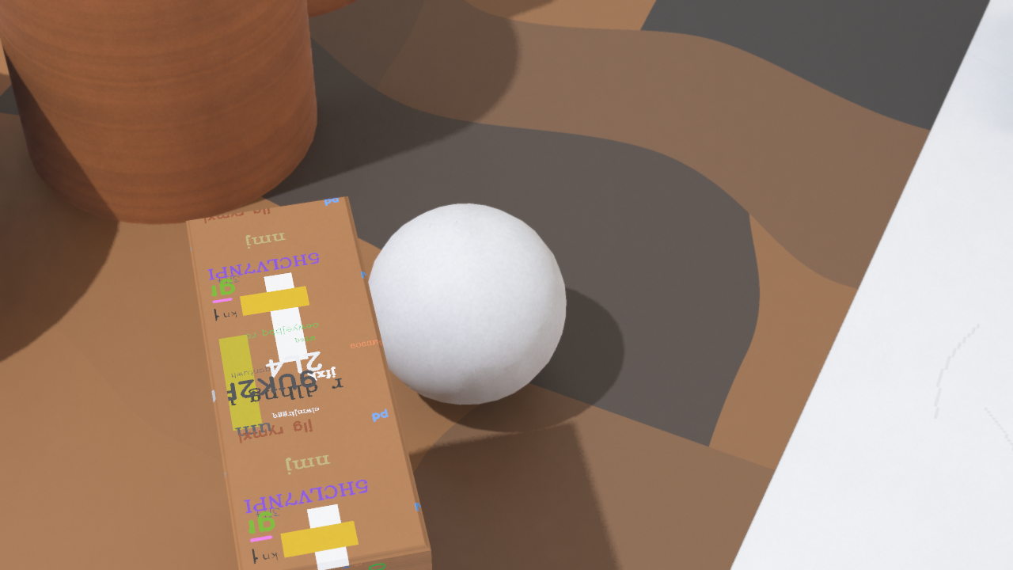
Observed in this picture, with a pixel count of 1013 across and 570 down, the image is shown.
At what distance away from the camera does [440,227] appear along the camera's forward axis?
39.7 cm

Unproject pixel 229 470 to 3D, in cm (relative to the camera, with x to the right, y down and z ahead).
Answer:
(-4.3, 2.9, 30.1)

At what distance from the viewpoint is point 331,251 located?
0.333m

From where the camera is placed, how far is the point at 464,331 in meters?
0.390

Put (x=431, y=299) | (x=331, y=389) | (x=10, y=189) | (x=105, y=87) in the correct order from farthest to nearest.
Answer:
(x=10, y=189)
(x=105, y=87)
(x=431, y=299)
(x=331, y=389)

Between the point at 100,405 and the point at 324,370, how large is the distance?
121mm

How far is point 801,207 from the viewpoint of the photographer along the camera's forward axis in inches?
18.17

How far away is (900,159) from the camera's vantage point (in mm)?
473

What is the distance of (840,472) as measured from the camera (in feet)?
1.338

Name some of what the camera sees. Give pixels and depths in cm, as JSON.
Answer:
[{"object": "ball", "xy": [467, 303], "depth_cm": 38.9}]

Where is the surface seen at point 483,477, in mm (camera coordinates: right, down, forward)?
(-5, 41, 406)

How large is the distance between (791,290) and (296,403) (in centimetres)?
16.7

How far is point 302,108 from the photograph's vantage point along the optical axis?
464 mm

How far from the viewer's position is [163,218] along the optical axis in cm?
45.6

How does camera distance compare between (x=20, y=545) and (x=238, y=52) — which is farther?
(x=238, y=52)

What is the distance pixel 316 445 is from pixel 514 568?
98mm

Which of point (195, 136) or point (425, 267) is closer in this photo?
point (425, 267)
